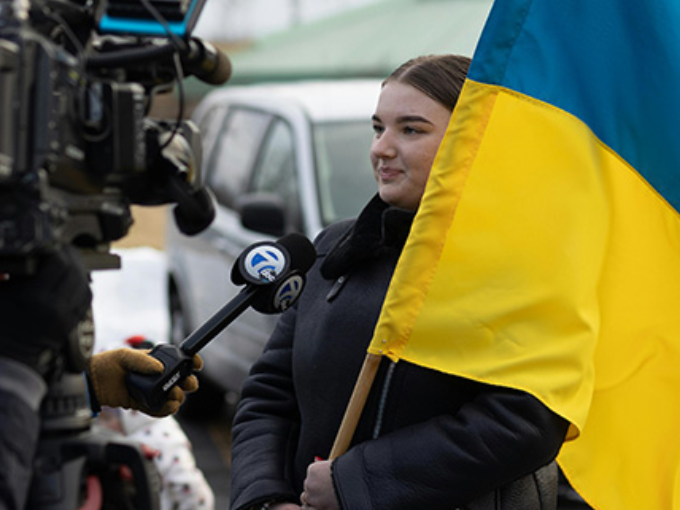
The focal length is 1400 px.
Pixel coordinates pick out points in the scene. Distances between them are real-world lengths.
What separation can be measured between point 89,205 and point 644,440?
142 centimetres

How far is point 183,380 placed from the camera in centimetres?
252

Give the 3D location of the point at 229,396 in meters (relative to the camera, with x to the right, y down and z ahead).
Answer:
(-0.74, 0.94, 9.43)

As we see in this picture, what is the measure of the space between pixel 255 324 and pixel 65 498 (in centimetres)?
520

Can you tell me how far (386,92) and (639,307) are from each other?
2.39ft

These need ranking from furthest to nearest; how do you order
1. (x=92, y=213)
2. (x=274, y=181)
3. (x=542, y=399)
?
(x=274, y=181) > (x=542, y=399) > (x=92, y=213)

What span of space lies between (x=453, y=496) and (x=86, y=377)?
732mm

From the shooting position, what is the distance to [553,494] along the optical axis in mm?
2916

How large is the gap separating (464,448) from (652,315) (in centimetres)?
61

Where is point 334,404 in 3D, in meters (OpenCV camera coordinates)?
(-0.01, 0.31, 2.89)

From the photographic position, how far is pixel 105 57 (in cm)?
219

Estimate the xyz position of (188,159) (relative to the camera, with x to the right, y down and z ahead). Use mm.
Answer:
(-248, -156, 2294)

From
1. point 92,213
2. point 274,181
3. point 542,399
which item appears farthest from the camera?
point 274,181

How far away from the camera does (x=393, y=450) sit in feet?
8.88

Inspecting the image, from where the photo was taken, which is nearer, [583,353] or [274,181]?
[583,353]

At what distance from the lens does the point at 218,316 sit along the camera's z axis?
8.36ft

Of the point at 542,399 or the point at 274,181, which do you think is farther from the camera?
the point at 274,181

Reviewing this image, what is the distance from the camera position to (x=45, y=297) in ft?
6.77

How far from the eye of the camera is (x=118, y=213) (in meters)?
2.25

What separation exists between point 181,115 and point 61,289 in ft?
1.30

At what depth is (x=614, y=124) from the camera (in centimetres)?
311

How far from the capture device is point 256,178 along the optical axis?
8.15 meters

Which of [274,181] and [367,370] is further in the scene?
[274,181]
